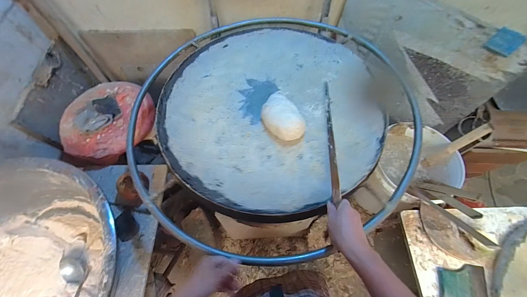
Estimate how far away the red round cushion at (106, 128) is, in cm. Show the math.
Endpoints: (59, 124), (154, 124)
Actual size ≈ 34.6 cm
Size in the image = 154 − 59 = 95 px
Focal length ≈ 230 px
Depth = focal length × actual size / size in the image = 230 × 34.6 / 95 = 83.8 cm
